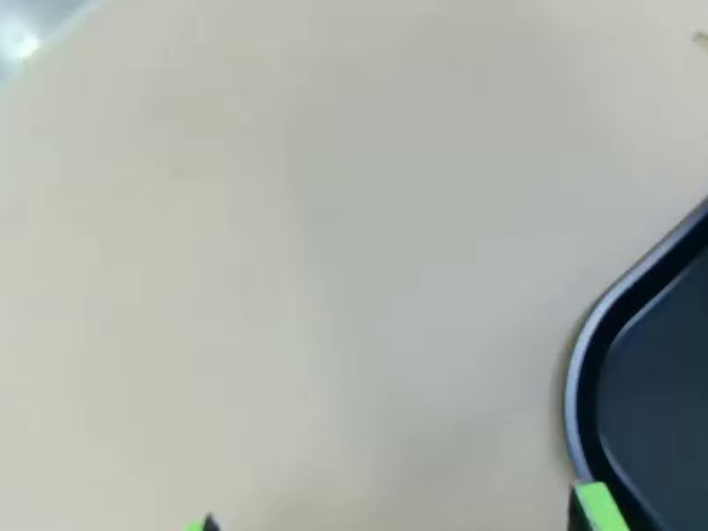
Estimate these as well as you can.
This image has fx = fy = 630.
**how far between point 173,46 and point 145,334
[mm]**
Just about 144 mm.

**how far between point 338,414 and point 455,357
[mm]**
Just about 51 mm.

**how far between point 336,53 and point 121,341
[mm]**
Just about 162 mm.

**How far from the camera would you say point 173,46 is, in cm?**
The depth is 30.0 cm.

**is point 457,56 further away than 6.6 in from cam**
yep

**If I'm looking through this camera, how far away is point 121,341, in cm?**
Somewhere near 27.1 cm.

